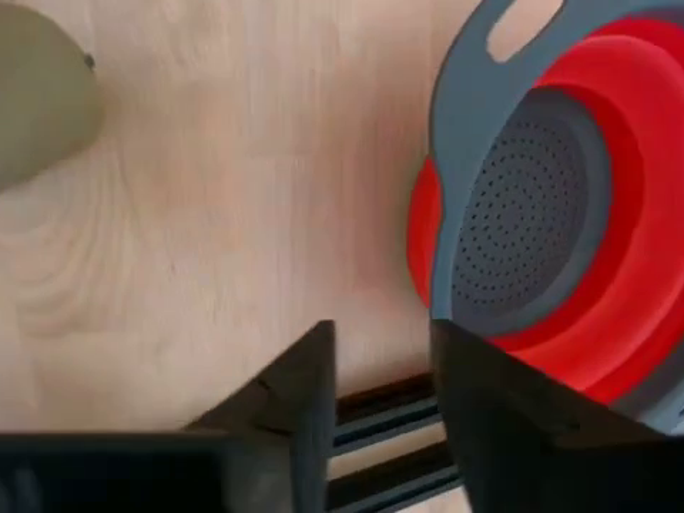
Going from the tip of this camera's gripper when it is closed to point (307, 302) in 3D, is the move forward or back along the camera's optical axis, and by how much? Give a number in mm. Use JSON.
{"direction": "forward", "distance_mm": 116}

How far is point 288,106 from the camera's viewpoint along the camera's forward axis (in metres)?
0.19

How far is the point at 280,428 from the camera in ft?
0.19

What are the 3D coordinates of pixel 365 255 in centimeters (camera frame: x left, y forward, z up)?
(-1.2, 23.1, 0.0)

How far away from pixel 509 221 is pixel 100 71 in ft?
0.68

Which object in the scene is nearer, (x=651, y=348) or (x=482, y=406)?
(x=482, y=406)

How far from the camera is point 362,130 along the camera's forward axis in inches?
8.29

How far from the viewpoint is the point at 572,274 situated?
0.917ft

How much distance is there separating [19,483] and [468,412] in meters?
0.07

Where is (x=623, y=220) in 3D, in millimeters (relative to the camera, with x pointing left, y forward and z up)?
(-163, 266, 21)

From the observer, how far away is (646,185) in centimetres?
25.1

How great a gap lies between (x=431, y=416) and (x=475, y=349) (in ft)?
0.64

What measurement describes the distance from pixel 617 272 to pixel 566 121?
9.1 centimetres

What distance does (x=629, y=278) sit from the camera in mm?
260

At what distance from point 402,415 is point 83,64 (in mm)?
223

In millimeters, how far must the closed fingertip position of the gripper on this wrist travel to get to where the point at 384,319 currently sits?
139

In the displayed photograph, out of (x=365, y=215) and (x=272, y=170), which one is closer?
(x=272, y=170)

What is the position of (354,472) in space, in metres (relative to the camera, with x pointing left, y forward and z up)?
(-0.007, 0.257, -0.122)

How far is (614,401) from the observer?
0.24 metres

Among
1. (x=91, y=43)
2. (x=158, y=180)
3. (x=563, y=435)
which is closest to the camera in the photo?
(x=563, y=435)

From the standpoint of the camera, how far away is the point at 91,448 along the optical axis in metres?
0.03

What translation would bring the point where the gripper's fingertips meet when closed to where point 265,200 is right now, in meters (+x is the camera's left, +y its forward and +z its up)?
(0.043, 0.093, 0.044)

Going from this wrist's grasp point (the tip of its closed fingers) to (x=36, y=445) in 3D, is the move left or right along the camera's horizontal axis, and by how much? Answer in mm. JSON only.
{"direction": "left", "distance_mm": 32}

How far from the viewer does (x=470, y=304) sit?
261mm

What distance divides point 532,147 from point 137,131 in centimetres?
19.4

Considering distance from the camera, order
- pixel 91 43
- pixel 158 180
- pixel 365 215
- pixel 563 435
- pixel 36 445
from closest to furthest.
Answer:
pixel 36 445, pixel 563 435, pixel 91 43, pixel 158 180, pixel 365 215

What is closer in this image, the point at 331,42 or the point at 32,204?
the point at 32,204
